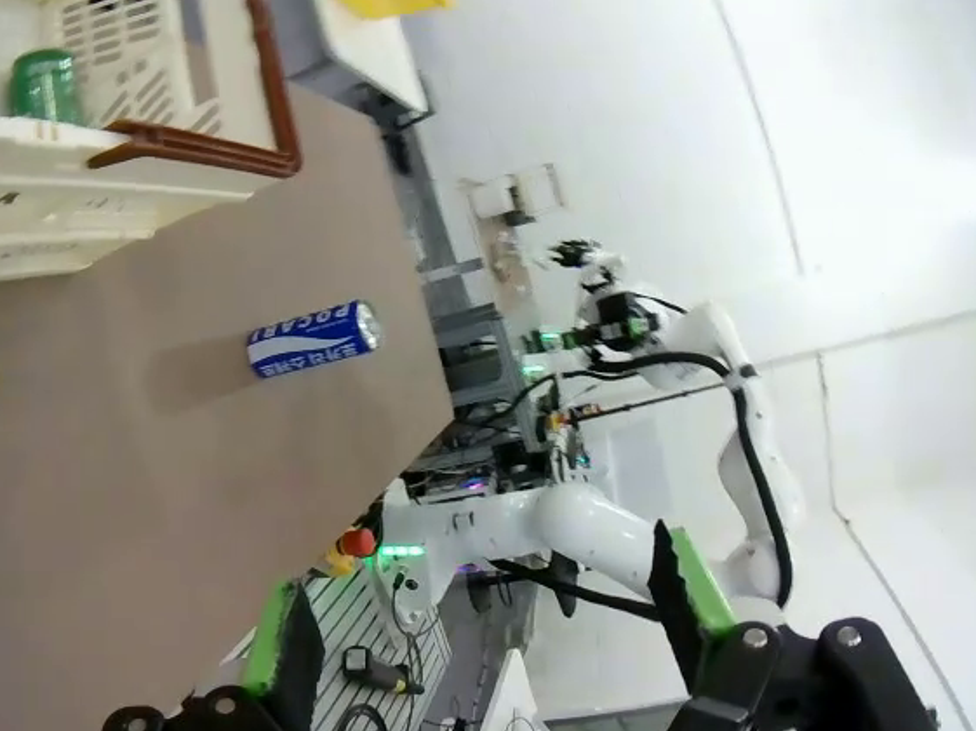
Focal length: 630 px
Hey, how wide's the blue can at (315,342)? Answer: I'd estimate 4.9 centimetres.
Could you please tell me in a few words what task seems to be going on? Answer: Sorting drink cans into a basket
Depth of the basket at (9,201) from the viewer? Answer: That's 22.3 centimetres.
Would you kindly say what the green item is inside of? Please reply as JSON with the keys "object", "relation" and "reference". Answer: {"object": "green item", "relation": "in", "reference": "cream plastic basket"}
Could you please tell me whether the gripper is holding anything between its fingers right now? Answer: No, it's empty
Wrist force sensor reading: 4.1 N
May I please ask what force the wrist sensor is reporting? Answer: 4.1 N
